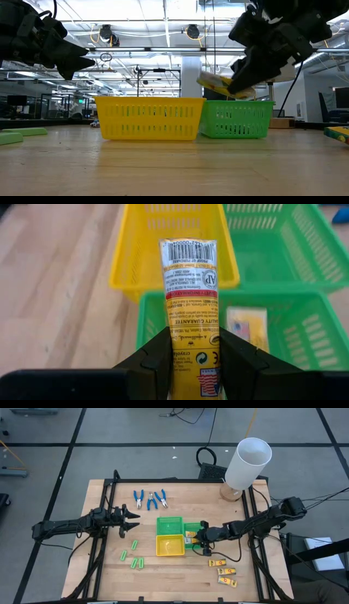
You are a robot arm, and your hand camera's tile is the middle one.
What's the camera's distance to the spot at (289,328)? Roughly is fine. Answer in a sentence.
From the viewpoint of this photo, the spot at (289,328) is 17 cm away.
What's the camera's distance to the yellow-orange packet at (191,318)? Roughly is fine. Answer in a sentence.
From the viewpoint of this photo, the yellow-orange packet at (191,318) is 9 cm away.
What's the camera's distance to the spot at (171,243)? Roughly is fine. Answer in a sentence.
From the viewpoint of this photo, the spot at (171,243) is 9 cm away.
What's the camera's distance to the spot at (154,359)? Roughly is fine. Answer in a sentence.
From the viewpoint of this photo, the spot at (154,359) is 7 cm away.
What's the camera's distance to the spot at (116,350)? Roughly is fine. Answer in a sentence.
From the viewpoint of this photo, the spot at (116,350) is 18 cm away.
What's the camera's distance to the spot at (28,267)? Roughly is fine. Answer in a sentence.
From the viewpoint of this photo, the spot at (28,267) is 24 cm away.
